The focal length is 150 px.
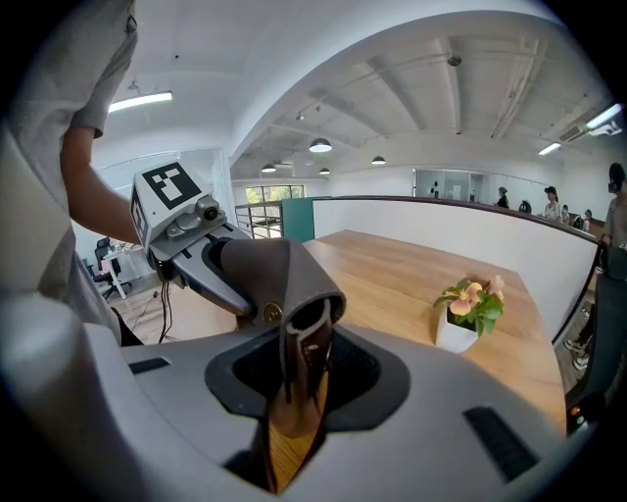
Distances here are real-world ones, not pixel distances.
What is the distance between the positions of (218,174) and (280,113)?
2.273m

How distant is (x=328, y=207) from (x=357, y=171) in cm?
541.2

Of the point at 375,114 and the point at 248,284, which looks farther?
the point at 375,114

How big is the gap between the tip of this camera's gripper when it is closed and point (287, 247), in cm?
5.7

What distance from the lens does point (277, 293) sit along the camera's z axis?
128 millimetres

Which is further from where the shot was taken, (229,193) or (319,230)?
(229,193)

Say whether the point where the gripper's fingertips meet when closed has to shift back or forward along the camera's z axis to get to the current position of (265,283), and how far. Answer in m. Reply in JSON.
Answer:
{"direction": "forward", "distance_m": 0.026}

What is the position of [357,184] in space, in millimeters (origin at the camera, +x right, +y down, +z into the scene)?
(1715, -2571, 5689)

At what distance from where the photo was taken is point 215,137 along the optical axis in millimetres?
2456

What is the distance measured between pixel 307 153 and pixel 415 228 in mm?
6010

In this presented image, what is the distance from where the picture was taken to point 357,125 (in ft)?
12.693

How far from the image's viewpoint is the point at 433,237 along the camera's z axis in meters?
0.632

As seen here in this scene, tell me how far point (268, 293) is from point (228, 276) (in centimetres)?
5.1

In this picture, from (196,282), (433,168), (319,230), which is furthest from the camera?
(433,168)

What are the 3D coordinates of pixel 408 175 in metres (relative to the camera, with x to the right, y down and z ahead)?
(3.463, -2.710, 4.687)

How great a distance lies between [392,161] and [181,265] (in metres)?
6.462

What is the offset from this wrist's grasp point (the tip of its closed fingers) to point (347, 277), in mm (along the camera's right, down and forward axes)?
(109, 43, 351)

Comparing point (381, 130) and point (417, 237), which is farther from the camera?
point (381, 130)

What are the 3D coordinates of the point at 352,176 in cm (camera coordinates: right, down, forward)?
(151.2, -288.7, 563.7)

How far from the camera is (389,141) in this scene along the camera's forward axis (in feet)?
14.925

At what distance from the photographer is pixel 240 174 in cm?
438.9

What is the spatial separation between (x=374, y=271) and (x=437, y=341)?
30.1 centimetres

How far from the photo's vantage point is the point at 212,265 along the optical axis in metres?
0.140

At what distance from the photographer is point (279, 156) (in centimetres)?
488.3

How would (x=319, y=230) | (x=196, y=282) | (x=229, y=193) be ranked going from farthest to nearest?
(x=229, y=193) > (x=319, y=230) > (x=196, y=282)

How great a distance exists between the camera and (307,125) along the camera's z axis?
12.214ft

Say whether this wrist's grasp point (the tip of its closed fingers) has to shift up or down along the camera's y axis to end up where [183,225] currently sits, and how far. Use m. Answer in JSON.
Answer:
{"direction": "up", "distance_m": 0.076}
